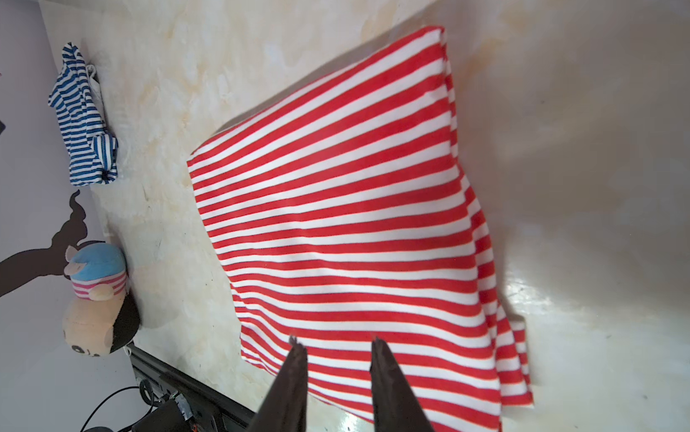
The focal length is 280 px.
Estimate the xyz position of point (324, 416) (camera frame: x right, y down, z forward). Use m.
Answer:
(-0.017, 0.149, 0.234)

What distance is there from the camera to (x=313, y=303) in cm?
17.4

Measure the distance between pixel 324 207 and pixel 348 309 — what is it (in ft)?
0.181

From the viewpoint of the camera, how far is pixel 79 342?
43.7 centimetres

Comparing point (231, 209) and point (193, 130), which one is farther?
point (193, 130)

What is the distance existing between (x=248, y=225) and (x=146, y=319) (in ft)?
1.387

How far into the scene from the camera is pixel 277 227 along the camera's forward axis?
184 millimetres

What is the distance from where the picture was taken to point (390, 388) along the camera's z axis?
2.92 inches

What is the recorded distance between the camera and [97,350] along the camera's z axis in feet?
1.473

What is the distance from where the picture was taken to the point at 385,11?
13.0cm

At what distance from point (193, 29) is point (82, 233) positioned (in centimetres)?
58.6

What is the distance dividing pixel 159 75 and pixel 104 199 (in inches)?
13.72

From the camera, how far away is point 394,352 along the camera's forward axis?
14.6 cm

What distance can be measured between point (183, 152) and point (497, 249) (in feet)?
0.951

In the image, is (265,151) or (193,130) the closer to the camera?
(265,151)

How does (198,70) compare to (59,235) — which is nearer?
(198,70)

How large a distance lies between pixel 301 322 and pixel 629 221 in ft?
0.530

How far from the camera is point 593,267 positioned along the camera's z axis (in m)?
0.109

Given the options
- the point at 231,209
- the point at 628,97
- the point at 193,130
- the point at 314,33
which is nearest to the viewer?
the point at 628,97

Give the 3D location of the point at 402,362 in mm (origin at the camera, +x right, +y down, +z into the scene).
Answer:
(28, 67, 145)

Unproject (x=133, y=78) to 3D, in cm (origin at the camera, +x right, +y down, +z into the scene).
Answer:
(-24.9, -15.1, 31.6)

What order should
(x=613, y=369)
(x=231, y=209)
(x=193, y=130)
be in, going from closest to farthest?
(x=613, y=369)
(x=231, y=209)
(x=193, y=130)

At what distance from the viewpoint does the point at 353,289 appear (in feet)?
0.511
